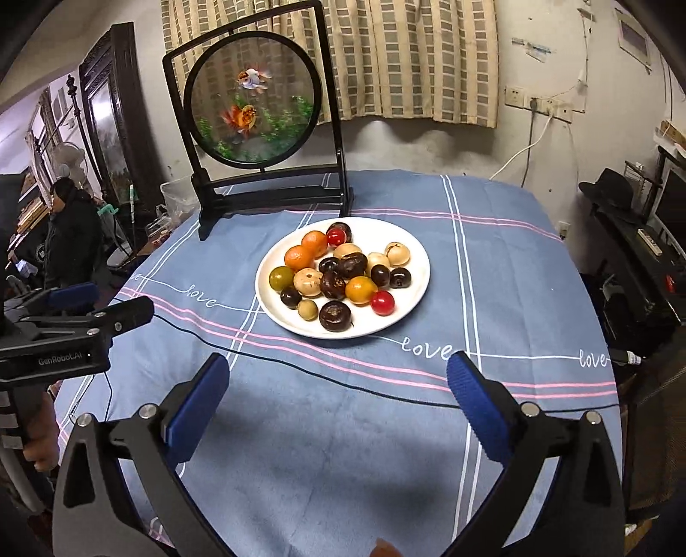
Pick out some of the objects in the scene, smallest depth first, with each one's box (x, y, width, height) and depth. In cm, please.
1. dark brown round fruit: [319, 301, 33, 31]; 32.3 cm
2. red cherry tomato: [370, 290, 25, 26]; 32.7 cm
3. beige round fruit: [346, 276, 32, 29]; 34.0 cm
4. dark brown round fruit: [338, 252, 29, 28]; 34.6 cm
5. dark brown round fruit: [320, 270, 26, 30]; 34.9 cm
6. dark brown round fruit: [370, 264, 20, 23]; 35.1 cm
7. dark brown round fruit: [280, 286, 22, 23]; 35.7 cm
8. dark brown round fruit: [389, 267, 23, 22]; 35.9 cm
9. beige round fruit: [293, 268, 29, 29]; 36.4 cm
10. green round fruit: [269, 266, 26, 26]; 37.3 cm
11. beige round fruit: [366, 252, 26, 24]; 37.5 cm
12. dark brown round fruit: [318, 257, 22, 16]; 38.0 cm
13. beige round fruit: [385, 242, 25, 25]; 38.6 cm
14. round goldfish decorative screen: [184, 31, 138, 137]; 40.1 cm
15. beige round fruit: [333, 243, 29, 16]; 40.3 cm
16. red cherry tomato: [327, 228, 21, 19]; 43.6 cm
17. white oval plate: [255, 217, 175, 122]; 45.2 cm

